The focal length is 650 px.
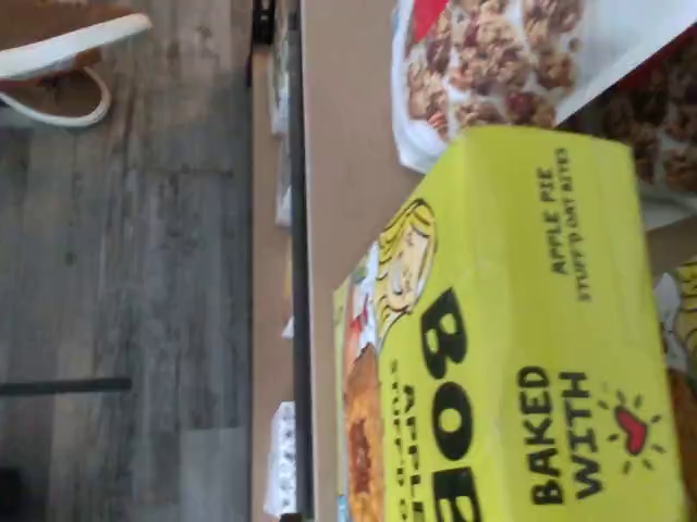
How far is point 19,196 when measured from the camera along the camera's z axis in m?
1.033

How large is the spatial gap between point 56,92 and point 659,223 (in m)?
0.996

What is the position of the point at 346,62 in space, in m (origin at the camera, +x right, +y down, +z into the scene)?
(-0.006, -0.112, 0.350)

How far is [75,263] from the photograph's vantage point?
1015mm

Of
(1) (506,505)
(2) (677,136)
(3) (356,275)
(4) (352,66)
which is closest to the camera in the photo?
(1) (506,505)

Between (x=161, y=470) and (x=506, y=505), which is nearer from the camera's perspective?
(x=506, y=505)

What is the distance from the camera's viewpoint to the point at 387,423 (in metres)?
0.206

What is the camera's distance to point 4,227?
39.86 inches

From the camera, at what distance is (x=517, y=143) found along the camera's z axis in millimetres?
167

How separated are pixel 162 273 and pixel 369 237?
78.2 centimetres

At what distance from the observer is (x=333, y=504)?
0.897 ft

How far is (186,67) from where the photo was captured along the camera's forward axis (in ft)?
3.830

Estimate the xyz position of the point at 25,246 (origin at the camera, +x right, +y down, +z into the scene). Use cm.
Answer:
(-50.7, -4.1, 100.9)

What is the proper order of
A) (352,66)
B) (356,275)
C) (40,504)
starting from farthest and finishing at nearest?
(40,504) > (352,66) > (356,275)

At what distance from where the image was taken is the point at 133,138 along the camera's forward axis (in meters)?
1.102

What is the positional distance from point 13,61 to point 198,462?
0.630 meters

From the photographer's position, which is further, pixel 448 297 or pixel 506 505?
pixel 448 297

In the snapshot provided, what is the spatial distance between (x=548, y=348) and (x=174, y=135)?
1.063 m

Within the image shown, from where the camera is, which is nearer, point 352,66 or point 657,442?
point 657,442

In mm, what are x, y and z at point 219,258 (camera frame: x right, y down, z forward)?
(-224, -24, 1063)

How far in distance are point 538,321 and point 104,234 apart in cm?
99.3

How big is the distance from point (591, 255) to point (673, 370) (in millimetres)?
117

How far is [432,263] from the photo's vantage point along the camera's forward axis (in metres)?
0.178
